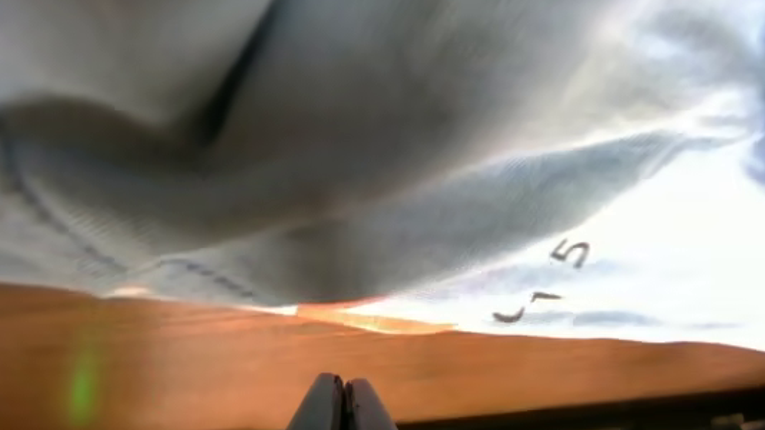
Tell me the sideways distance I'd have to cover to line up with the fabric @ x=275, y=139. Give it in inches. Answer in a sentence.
I need to move sideways to line up with the fabric, and the move is 0.4 inches left.
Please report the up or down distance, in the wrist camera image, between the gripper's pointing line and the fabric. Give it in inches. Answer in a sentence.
The up/down offset of the fabric from the tool axis, in the gripper's own frame, is 2.1 inches up.
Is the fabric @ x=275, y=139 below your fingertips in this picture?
No.
